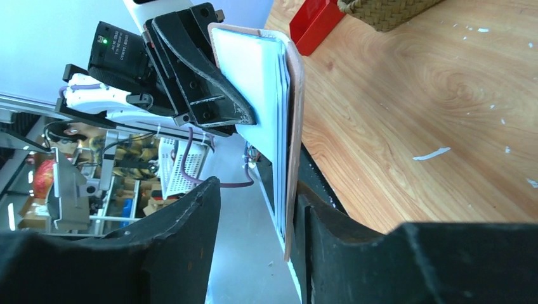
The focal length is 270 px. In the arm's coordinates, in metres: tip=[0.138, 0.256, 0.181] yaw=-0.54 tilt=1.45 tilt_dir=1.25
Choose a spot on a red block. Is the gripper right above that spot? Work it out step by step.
Red block: at (316, 28)
Where the gripper would land: (437, 214)
Gap right in the picture ≈ -0.086 m
Gap up in the picture ≈ 0.290 m
Picture right, in the arm's axes = (cos(yaw), sin(yaw)) = (cos(-0.54), sin(-0.54)) = (0.858, -0.514)
Picture up, in the arm's axes = (-sin(yaw), cos(yaw)) = (0.514, 0.858)
Move = gap right × picture right + gap up × picture up = -0.086 × (0.858, -0.514) + 0.290 × (0.514, 0.858) = (0.075, 0.293) m
Goal = tip + move = (0.138, 0.256) + (0.075, 0.293) = (0.213, 0.549) m
Distance to move = √(0.075² + 0.293²) = 0.302 m
Lined up (within 0.02 m)? 0.302 ≥ 0.02, so no
